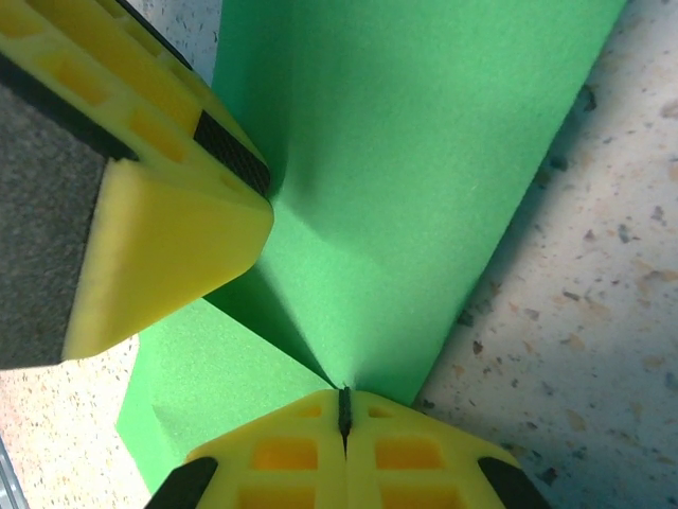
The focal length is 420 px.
the spot at 661,176 depth estimate: 0.060 m
the spot at 171,151 depth (from camera): 0.065 m
the spot at 323,103 depth (from camera): 0.091 m
